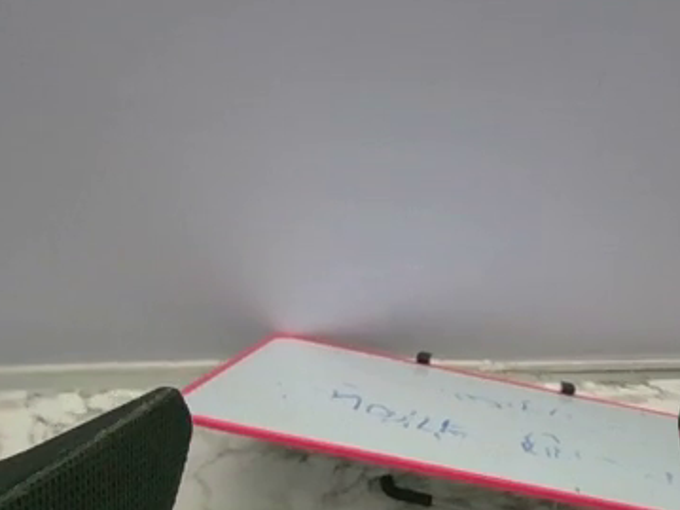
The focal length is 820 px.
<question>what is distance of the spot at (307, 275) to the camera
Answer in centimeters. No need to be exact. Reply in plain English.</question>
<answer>Relative to the camera, the spot at (307, 275) sits at a depth of 78 cm.</answer>
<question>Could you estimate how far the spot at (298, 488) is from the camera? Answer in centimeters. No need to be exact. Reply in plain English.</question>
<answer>Looking through the camera, the spot at (298, 488) is about 70 cm away.</answer>
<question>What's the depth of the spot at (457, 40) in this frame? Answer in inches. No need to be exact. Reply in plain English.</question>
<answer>From the viewpoint of this photo, the spot at (457, 40) is 26 in away.</answer>
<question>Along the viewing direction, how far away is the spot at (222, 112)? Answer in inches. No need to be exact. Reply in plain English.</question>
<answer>The distance from the camera to the spot at (222, 112) is 27 in.</answer>
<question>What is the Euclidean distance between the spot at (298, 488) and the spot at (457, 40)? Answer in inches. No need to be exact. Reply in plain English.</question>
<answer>In the real scene, the spot at (298, 488) and the spot at (457, 40) are separated by 15 in, point to point.</answer>
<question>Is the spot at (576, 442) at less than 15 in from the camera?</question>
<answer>No.</answer>
